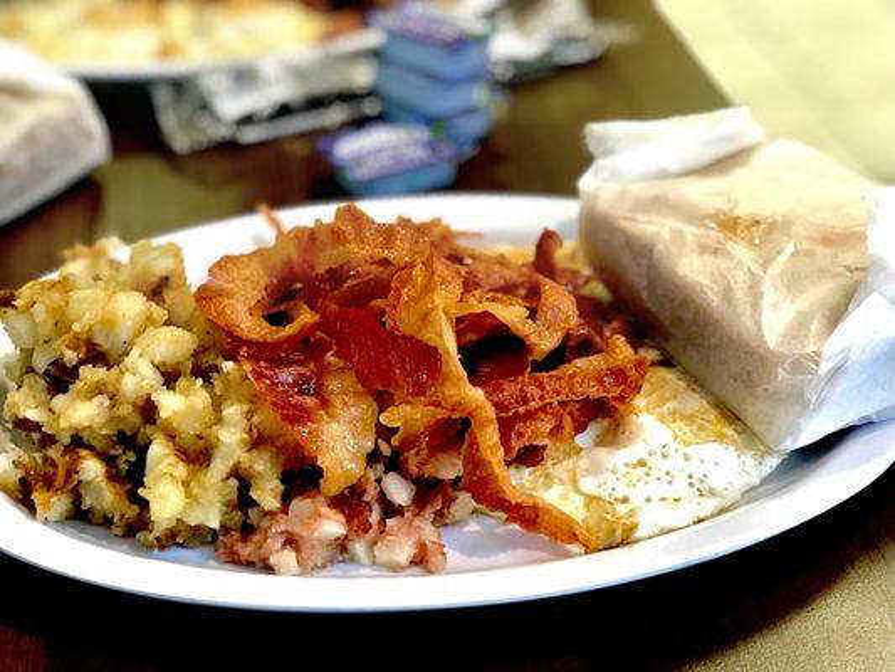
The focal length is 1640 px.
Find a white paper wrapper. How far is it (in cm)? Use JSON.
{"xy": [751, 266], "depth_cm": 54.1}
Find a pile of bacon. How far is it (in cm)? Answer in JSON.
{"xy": [422, 357], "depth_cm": 50.3}
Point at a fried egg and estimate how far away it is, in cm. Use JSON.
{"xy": [654, 461], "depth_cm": 52.3}
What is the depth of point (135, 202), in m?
0.78
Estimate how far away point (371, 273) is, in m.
0.53
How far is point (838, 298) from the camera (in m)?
0.52
